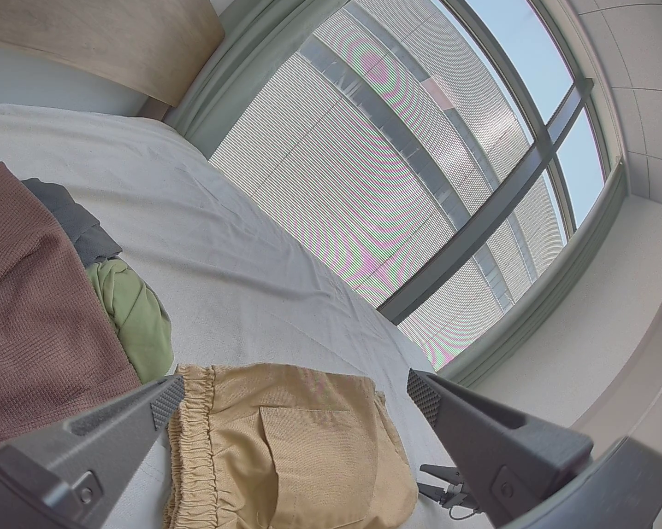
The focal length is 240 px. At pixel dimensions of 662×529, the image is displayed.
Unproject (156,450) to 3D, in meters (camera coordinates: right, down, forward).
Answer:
(-0.121, 0.140, 0.117)

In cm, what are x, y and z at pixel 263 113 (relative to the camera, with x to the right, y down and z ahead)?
(-28.8, -69.5, 93.9)

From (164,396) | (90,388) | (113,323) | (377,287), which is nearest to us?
(164,396)

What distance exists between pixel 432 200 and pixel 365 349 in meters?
0.98

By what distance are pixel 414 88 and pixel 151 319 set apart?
143.2 centimetres

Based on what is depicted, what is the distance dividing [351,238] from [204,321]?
1.06m

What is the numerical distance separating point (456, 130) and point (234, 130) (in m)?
1.18

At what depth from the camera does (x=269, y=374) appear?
219mm

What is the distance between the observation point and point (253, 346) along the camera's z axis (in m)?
0.33

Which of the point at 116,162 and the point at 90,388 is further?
the point at 116,162

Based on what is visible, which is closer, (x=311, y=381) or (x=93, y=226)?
(x=93, y=226)

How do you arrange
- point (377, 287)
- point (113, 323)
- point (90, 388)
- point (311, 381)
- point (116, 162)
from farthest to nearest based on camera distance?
point (377, 287) → point (116, 162) → point (311, 381) → point (113, 323) → point (90, 388)

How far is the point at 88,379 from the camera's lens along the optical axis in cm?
9.9

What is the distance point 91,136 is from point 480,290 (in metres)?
2.02

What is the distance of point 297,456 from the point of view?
176mm

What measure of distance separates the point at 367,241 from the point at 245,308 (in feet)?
3.34

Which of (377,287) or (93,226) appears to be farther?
(377,287)

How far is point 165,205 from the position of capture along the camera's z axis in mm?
384

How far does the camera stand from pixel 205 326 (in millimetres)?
282

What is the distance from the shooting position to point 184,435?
0.13m

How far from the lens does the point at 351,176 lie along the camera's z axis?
3.769 feet

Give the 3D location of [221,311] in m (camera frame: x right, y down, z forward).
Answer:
(-0.161, 0.072, 0.328)

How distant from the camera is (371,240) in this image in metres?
1.32
